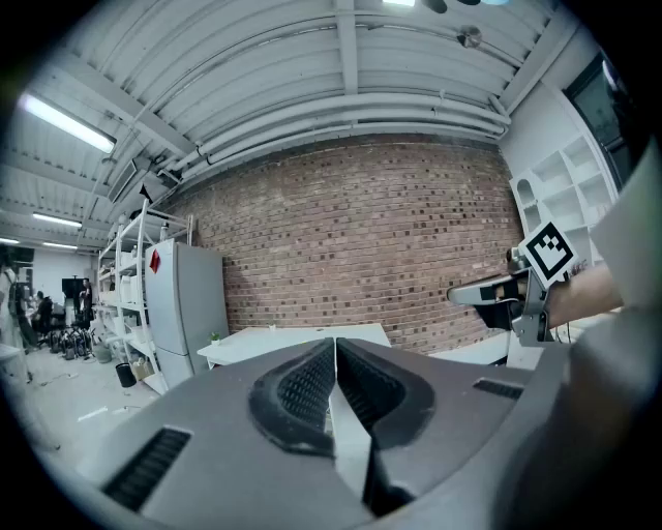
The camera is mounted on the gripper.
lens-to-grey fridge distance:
3.1 ft
